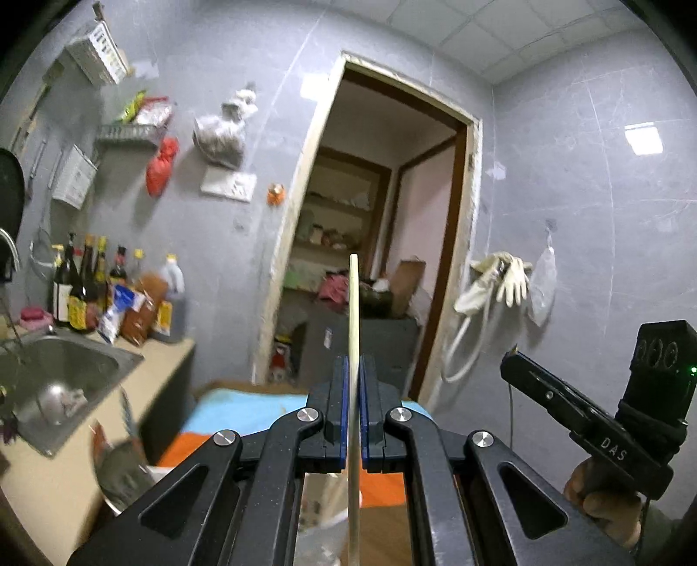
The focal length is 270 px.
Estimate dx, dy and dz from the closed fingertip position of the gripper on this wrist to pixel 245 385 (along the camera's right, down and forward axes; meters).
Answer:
(-0.228, 0.165, 0.400)

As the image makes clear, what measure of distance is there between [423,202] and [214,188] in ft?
4.65

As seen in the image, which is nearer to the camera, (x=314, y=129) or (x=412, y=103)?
(x=314, y=129)

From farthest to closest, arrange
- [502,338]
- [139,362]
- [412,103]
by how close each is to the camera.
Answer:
[412,103], [502,338], [139,362]

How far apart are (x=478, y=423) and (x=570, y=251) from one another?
0.75 metres

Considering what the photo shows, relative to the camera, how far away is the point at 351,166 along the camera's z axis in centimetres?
214.5

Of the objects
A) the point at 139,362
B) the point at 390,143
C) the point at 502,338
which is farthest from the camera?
the point at 390,143

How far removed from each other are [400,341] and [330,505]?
51.16 inches

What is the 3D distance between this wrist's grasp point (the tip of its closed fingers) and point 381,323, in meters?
1.27

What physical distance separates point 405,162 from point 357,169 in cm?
42.3

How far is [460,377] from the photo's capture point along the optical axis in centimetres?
108.2

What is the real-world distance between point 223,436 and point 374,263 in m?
2.20

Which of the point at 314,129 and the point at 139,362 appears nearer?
the point at 139,362

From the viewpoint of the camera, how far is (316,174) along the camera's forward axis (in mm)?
2158

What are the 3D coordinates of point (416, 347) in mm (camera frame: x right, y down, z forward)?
(379, 305, 1476)

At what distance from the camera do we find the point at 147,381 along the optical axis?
1.357 ft

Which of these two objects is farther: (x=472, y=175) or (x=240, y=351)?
(x=472, y=175)

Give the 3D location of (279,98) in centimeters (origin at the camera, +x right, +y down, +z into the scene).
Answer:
(-25.4, -70.3, 74.7)

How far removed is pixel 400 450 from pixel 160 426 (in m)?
1.05

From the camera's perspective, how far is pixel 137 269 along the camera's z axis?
0.65 meters

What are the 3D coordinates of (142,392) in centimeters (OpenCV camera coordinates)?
(-39.3, 18.8, 36.7)

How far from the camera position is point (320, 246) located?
220.2 cm

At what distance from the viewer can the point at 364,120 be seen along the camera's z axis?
74.61 inches

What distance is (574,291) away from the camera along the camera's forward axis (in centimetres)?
64.8

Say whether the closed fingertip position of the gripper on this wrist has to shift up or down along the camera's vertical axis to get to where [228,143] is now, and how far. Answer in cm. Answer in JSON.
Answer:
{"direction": "up", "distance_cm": 48.1}

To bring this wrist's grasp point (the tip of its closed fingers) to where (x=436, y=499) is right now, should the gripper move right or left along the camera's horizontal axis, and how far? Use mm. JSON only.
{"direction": "right", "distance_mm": 20}

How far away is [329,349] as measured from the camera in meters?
1.35
